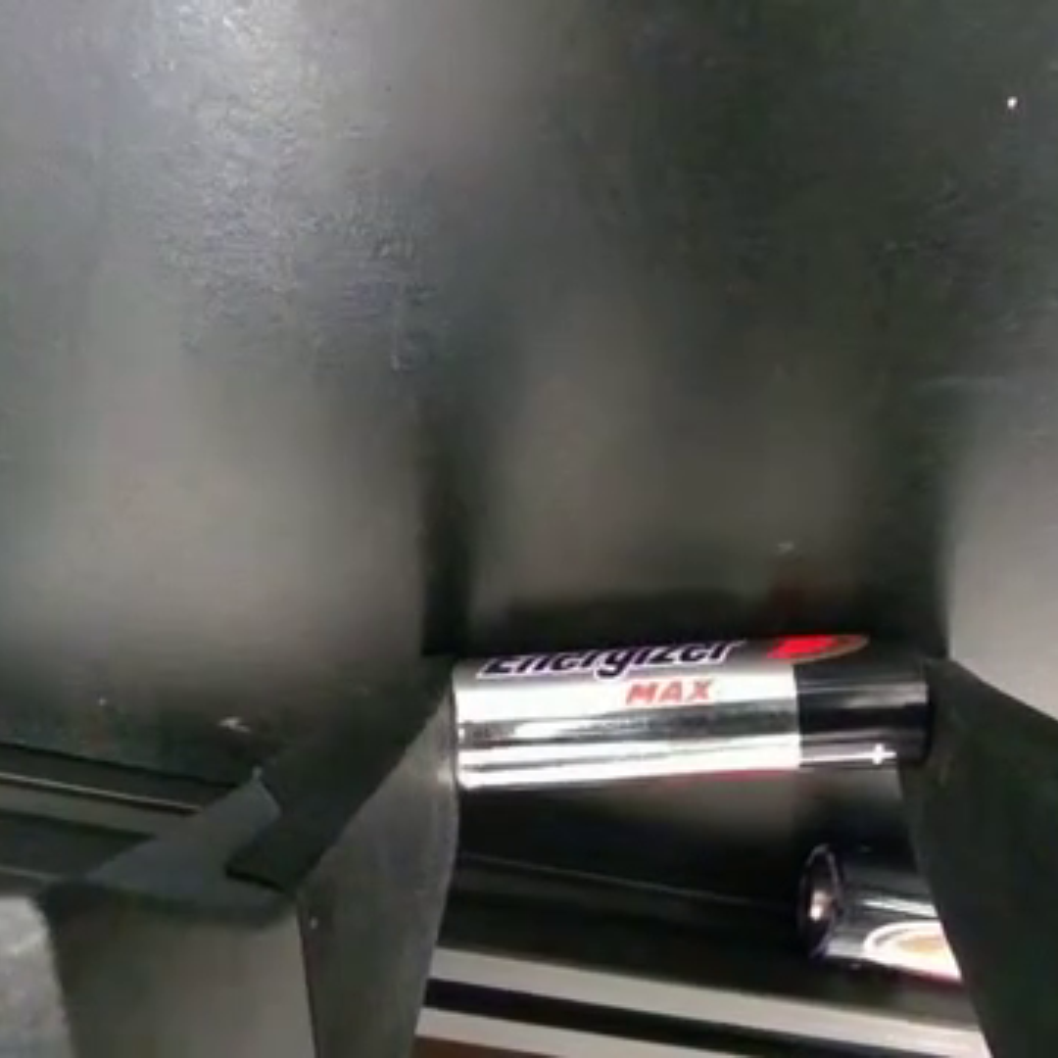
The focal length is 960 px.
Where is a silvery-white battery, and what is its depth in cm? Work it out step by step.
Pixel: (574, 718)
Opposite edges: (686, 645), (694, 775)
Size in pixels = √((694 − 686)² + (775 − 645)²) = 130 px
Real size ≈ 1.4 cm
Distance from the camera = focal length × real size ÷ size in pixels = 960 × 1.4 ÷ 130 = 10.3 cm
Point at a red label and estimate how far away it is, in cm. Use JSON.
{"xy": [653, 692], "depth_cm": 10.4}
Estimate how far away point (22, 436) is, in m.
0.098
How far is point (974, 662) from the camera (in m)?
0.110
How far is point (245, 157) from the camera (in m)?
0.083
